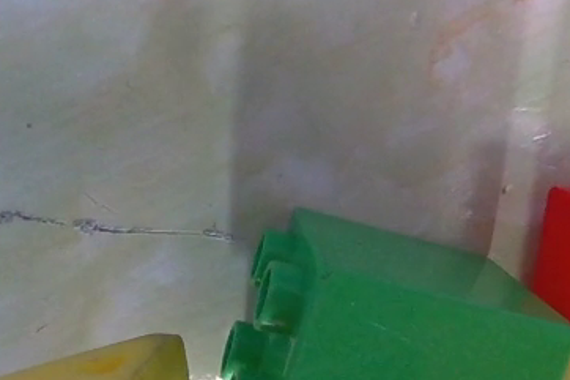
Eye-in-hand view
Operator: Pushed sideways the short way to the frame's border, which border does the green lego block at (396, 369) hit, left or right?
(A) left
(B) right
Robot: B
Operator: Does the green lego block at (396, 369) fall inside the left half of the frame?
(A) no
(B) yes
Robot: A
